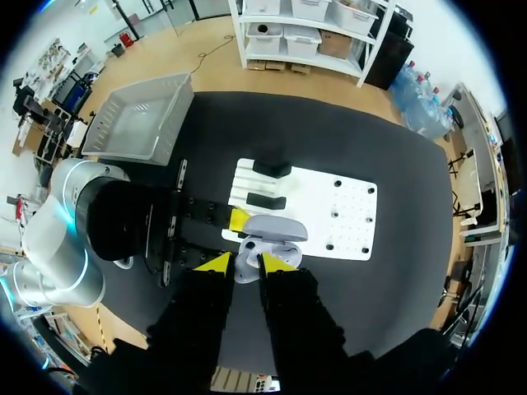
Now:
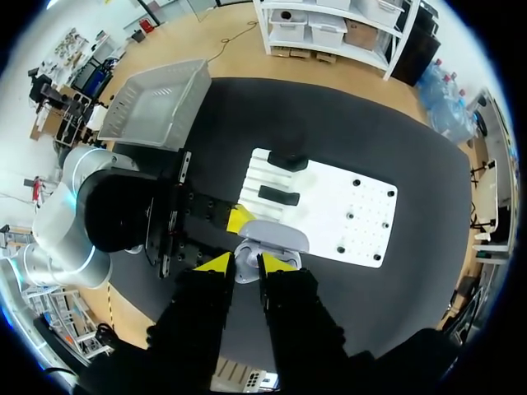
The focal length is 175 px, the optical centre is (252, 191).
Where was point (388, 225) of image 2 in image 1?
[372, 220]
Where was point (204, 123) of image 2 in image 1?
[188, 136]
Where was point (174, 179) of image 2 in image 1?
[172, 186]
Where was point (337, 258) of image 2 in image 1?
[327, 255]
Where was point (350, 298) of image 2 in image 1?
[345, 292]
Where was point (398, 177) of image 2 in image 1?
[377, 175]
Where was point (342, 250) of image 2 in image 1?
[331, 247]
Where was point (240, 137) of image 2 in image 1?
[224, 149]
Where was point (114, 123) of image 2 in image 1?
[97, 137]
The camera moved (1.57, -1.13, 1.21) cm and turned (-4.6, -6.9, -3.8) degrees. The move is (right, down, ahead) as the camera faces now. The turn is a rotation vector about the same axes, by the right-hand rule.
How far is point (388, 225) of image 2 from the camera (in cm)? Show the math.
Same point in image 1: (372, 220)
Lens distortion: too large to triangulate
Depth ≈ 24.2 cm
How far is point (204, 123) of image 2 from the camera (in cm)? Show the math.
Same point in image 1: (188, 136)
Lens distortion: too large to triangulate
Depth ≈ 36.3 cm
